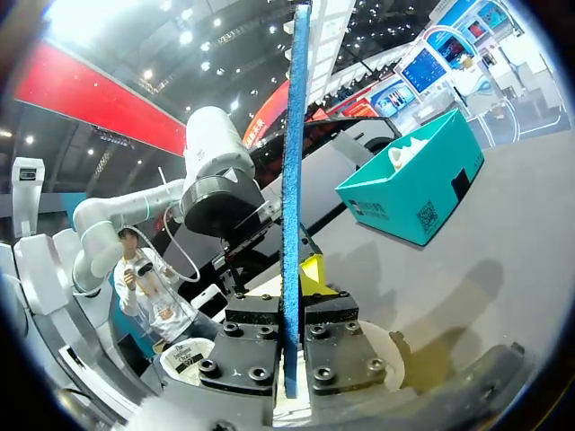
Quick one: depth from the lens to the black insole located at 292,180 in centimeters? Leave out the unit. 8.1
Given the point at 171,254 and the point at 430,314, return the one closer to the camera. point at 430,314
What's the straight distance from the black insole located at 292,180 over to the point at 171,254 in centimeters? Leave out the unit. 309.2
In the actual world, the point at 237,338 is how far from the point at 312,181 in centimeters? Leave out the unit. 254.2
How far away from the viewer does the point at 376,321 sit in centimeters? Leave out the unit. 21.5
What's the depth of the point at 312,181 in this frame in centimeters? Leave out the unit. 255.2
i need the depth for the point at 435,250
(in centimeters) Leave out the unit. 24.0
